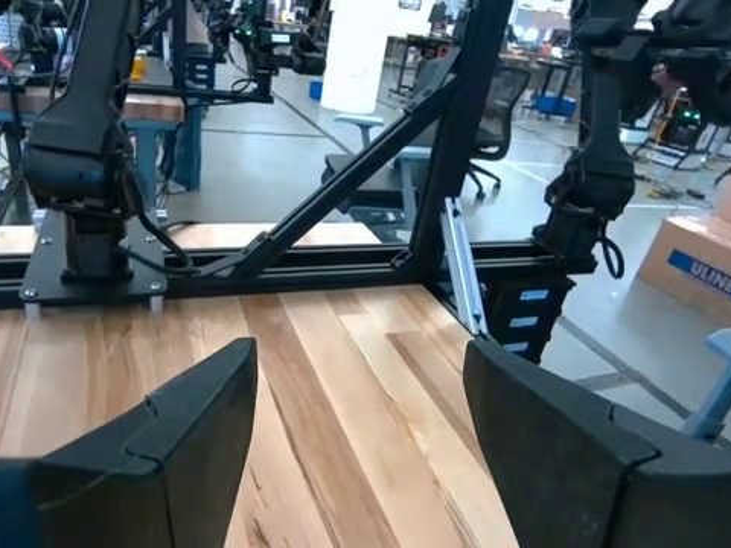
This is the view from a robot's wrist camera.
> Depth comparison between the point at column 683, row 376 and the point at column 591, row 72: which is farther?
point at column 683, row 376
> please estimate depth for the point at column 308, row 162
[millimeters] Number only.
3649
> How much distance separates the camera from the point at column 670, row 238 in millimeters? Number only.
2847
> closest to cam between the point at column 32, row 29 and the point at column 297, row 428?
point at column 297, row 428
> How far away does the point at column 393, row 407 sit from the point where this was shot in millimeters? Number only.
407
